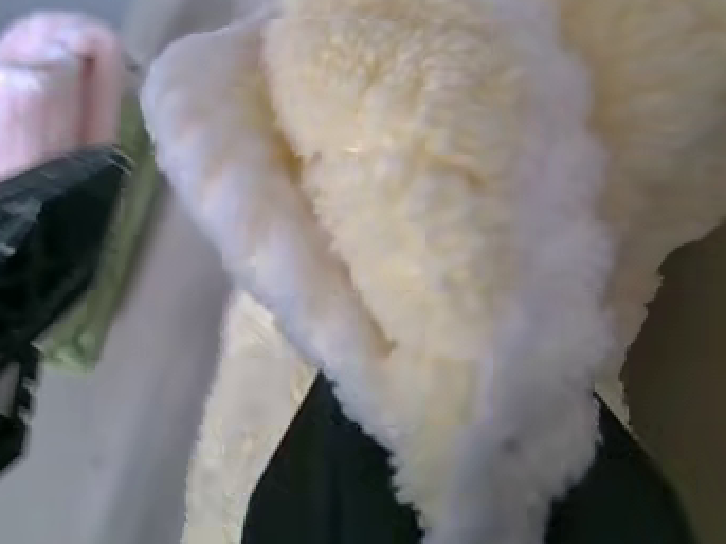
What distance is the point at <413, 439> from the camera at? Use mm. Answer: Depth: 59 millimetres.
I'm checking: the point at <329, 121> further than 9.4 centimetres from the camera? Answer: No.
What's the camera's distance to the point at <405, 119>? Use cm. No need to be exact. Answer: 6 centimetres.
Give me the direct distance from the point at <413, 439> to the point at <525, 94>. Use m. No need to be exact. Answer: I get 0.03 metres.
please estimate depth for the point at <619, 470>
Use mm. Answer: 62 millimetres from the camera.
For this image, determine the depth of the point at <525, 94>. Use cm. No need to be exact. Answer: The depth is 6 centimetres.
